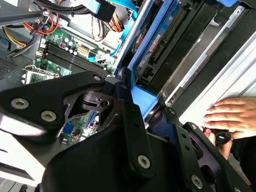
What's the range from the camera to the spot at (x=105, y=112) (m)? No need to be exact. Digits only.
0.11
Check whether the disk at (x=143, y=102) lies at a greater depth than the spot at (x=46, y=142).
yes
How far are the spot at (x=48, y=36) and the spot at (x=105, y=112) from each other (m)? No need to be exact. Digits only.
0.27
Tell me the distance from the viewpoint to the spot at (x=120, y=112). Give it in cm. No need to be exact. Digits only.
9
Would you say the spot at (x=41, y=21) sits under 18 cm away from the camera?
no
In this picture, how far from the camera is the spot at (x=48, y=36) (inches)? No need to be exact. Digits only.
12
